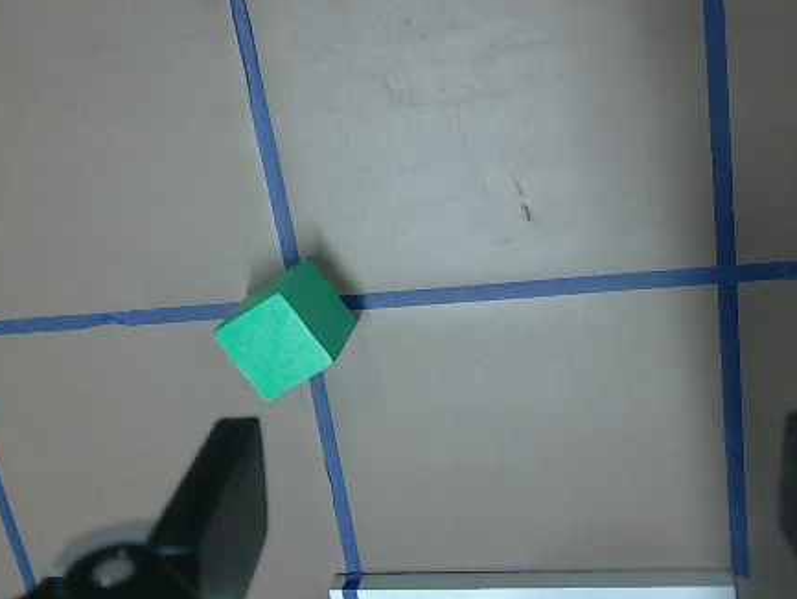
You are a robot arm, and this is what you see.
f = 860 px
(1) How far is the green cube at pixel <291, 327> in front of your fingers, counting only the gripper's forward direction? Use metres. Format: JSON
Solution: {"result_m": 0.275}
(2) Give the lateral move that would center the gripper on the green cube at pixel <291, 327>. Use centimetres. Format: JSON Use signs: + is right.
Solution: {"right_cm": -10.4}
